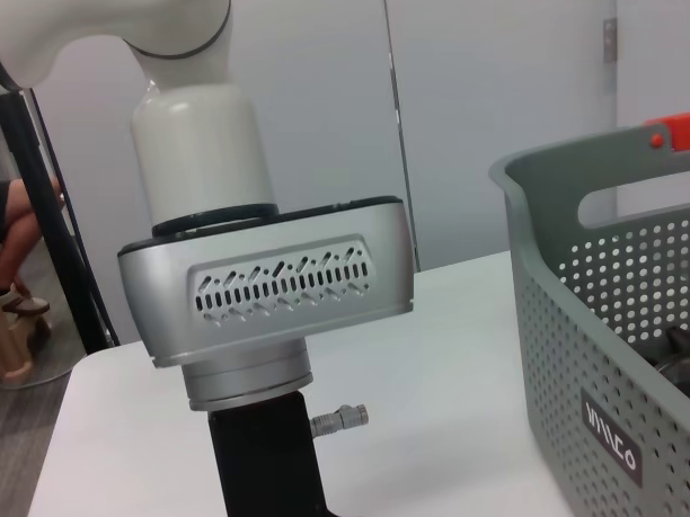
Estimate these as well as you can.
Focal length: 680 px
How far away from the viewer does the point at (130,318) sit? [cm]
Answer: It's 83.5 centimetres away.
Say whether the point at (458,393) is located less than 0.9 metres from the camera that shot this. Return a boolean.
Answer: true
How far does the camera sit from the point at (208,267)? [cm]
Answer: Its depth is about 26.9 centimetres.
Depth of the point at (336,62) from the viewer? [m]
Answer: Roughly 0.724 metres from the viewpoint.
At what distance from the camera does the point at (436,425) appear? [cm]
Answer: Depth: 49.2 centimetres.
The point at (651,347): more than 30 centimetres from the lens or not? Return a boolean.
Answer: true
